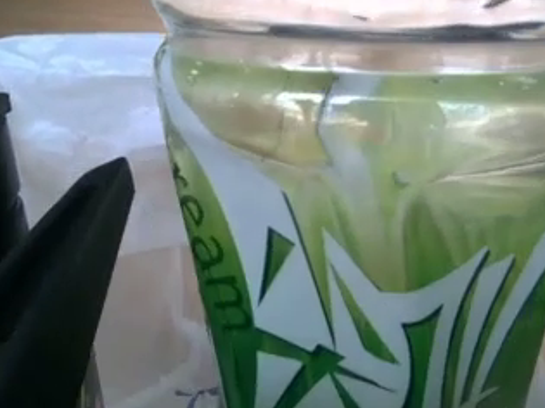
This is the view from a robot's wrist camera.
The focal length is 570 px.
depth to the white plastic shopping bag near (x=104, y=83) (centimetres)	27
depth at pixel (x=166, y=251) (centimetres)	29
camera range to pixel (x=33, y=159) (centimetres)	27
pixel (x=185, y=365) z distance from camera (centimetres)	25
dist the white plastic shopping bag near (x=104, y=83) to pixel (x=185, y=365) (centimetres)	13
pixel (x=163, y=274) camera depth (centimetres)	28
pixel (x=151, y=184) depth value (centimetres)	28
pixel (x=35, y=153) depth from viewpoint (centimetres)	27
